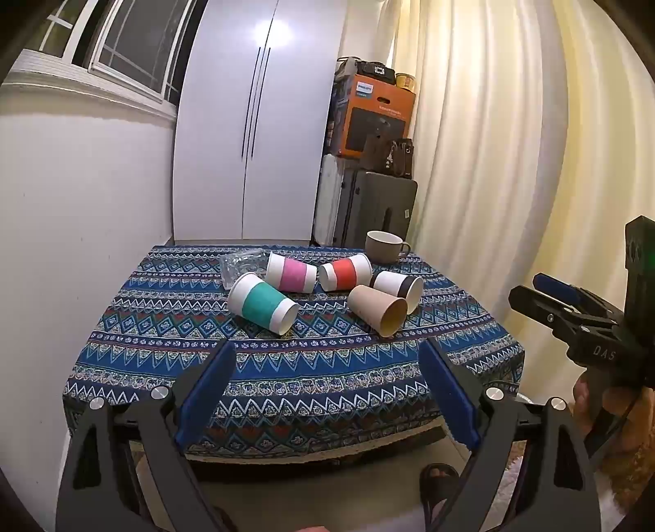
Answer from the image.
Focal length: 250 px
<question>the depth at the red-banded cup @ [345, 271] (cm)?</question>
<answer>48.7 centimeters</answer>
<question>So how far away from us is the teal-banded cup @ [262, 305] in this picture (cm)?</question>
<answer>35.0 centimeters</answer>
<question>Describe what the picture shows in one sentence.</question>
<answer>A wide-angle view shows several paper cups lying on their sides, a clear plastic item and an upright mug on a table with a blue patterned cloth, with gripper jaws in the foreground and a white wardrobe, stacked luggage and pale curtains behind.</answer>
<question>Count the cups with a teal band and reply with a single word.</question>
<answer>One</answer>
